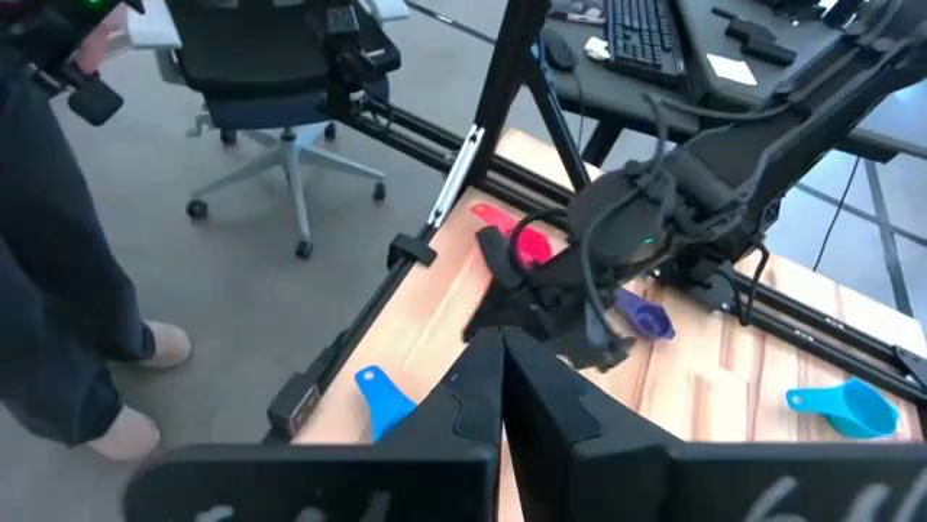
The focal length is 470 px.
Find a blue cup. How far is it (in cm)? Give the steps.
Position in the image: (861, 413)
Endpoints: (833, 427), (856, 379)
Span in the image = √((856 - 833)² + (427 - 379)²) = 53 px
Real span ≈ 7.2 cm
Distance = focal length × real span / span in the image = 470 × 7.2 / 53 = 63.8 cm
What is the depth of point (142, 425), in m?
1.11
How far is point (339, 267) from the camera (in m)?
1.58
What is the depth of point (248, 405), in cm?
126.5
